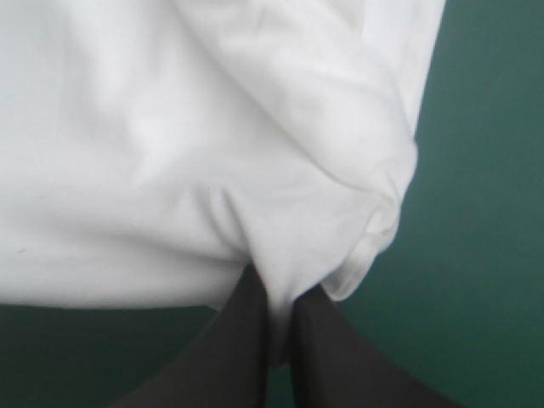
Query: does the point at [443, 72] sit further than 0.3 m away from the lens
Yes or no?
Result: no
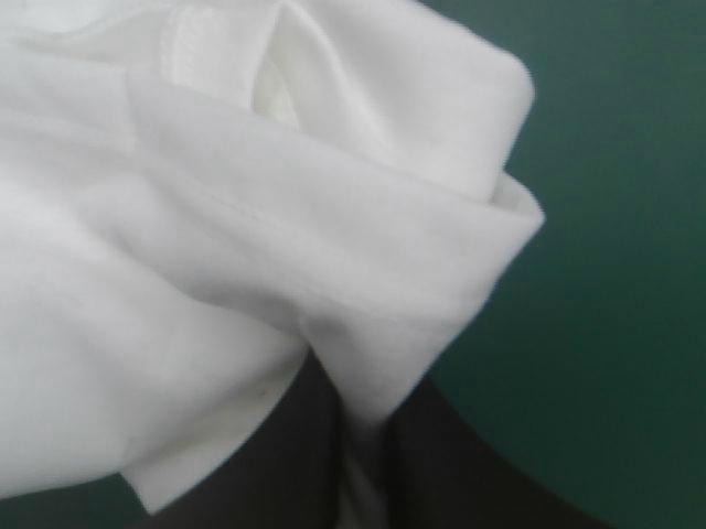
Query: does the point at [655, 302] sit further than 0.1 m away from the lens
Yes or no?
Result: yes
